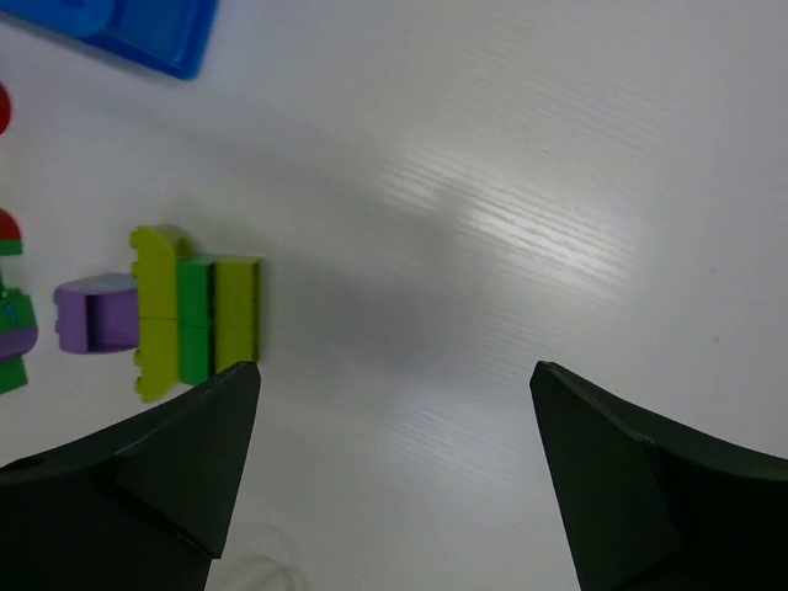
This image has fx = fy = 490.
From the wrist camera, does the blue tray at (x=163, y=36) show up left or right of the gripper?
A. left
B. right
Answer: A
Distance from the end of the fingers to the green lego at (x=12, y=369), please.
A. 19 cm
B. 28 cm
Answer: B
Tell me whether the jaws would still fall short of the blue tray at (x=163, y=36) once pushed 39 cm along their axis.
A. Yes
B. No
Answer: B
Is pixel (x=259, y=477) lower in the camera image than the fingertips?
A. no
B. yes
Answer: B
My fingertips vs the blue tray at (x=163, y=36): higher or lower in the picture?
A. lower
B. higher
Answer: A
